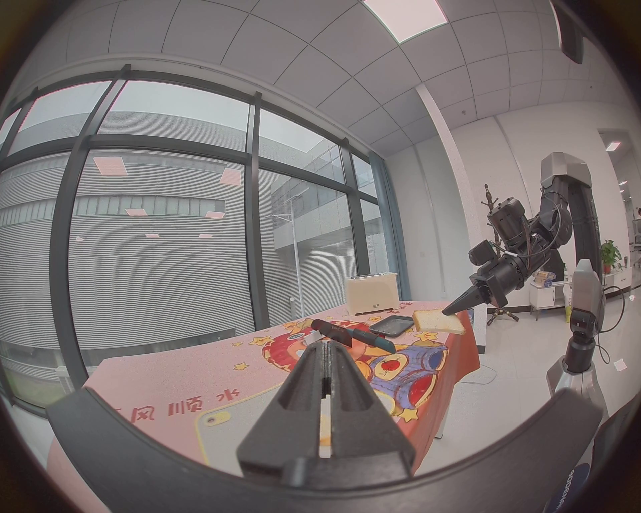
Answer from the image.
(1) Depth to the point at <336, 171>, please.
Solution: Close to 7.6 feet.
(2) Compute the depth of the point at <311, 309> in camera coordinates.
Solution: Its depth is about 5.5 feet.
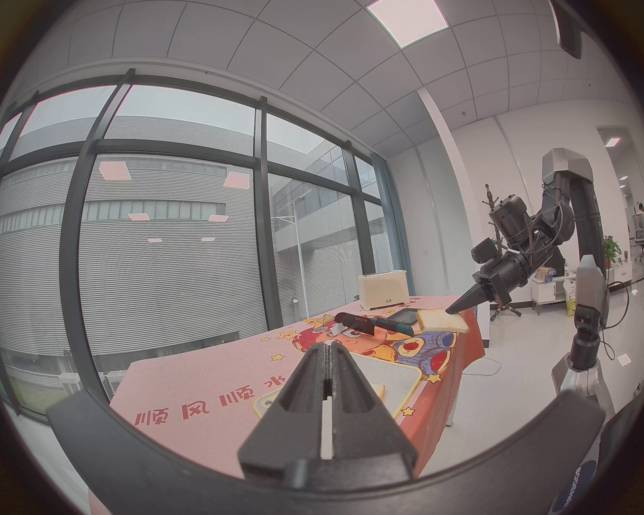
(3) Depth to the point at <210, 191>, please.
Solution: Close to 4.0 feet.
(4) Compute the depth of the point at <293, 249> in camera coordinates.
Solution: Its depth is about 5.4 feet.
